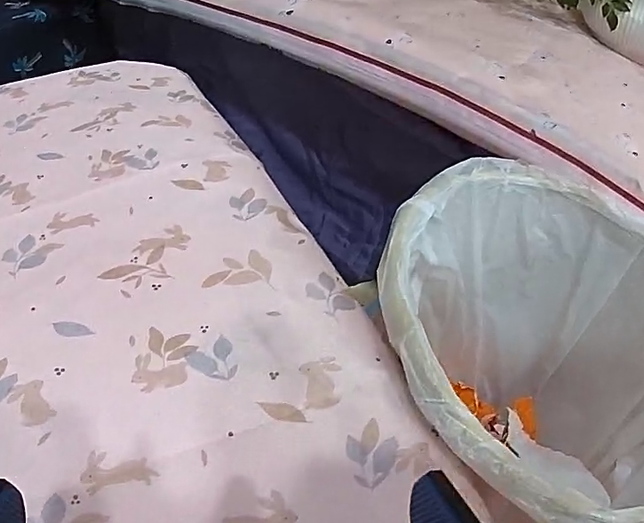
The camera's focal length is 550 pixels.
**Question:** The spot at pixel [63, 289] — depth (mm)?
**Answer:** 247 millimetres

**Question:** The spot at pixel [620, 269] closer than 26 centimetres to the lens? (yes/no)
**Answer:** no

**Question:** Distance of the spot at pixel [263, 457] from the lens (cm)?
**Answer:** 20.0 centimetres

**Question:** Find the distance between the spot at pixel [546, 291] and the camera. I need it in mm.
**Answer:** 406 millimetres

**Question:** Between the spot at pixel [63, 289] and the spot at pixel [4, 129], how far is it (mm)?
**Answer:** 190 millimetres

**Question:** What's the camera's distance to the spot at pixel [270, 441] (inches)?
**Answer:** 8.1 inches

